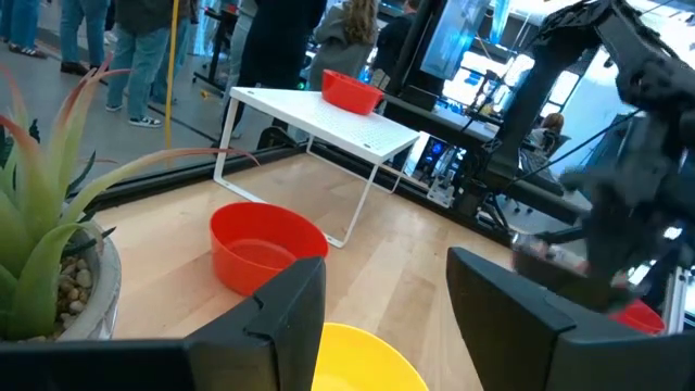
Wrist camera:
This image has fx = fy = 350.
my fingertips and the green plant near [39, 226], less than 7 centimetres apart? no
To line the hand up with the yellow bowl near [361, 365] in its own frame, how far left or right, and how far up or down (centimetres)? left by 0.2 centimetres; down by 15.4 centimetres
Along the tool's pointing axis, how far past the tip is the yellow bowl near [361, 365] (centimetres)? 11.0 centimetres
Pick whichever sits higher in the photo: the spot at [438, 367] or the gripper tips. the gripper tips
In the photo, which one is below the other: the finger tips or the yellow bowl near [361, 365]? the yellow bowl near [361, 365]
